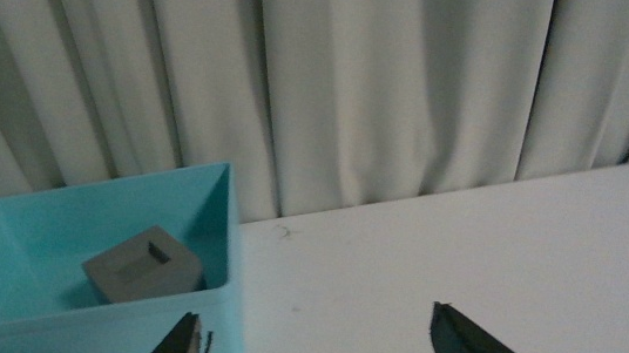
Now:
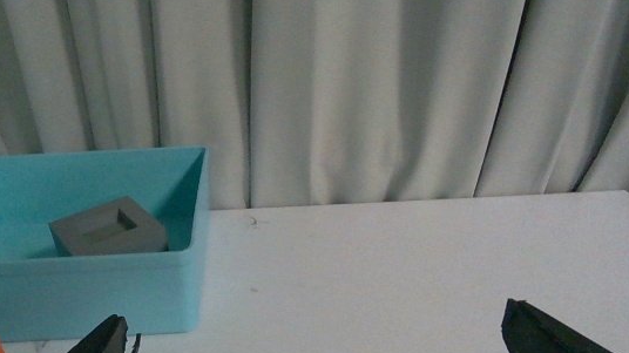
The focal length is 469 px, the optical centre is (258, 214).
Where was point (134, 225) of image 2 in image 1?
[167, 259]
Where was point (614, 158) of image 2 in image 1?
out of view
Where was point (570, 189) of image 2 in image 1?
[620, 161]
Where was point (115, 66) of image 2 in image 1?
[129, 92]
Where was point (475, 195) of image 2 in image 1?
[517, 178]
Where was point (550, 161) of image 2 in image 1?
[597, 135]
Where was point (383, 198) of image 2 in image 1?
[418, 192]
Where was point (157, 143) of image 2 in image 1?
[179, 159]
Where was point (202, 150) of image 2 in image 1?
[226, 166]
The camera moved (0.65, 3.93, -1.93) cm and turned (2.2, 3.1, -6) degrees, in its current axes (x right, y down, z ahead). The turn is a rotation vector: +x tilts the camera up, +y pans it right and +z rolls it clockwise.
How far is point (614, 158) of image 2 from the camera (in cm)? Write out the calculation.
In image 1: out of view, so can't triangulate
Depth: about 63.8 cm
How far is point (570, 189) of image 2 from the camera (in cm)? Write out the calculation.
In image 1: (620, 161)
Lens distortion: small
With the camera's turn undone = (620, 161) rotated by (-2.2, -3.1, 6) degrees = (583, 216)
Disparity in y = 216 - 189 = 27 px
Pixels from centre = 216 - 214 = 2 px
Depth = (focal length * move down - pixels from centre * move ahead) / disparity = (469 * 3.93 - 2 * (-1.93)) / 27 = (1843.17 - (-3.86)) / 27 = 1847.03 / 27 = 68.4 cm
